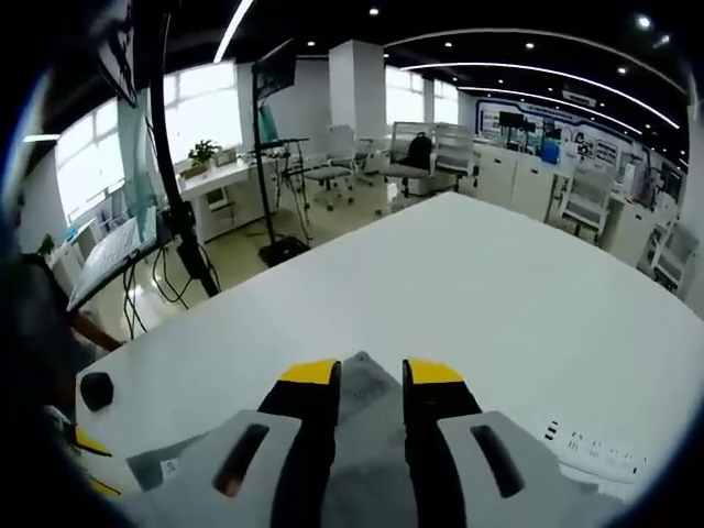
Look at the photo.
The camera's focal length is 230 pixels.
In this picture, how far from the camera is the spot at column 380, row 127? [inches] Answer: roughly 144.6 inches
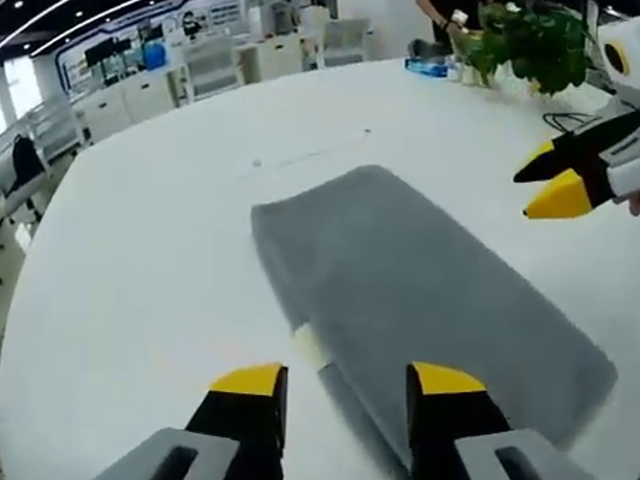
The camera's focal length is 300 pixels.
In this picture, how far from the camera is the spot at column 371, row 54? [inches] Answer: roughly 105.5 inches
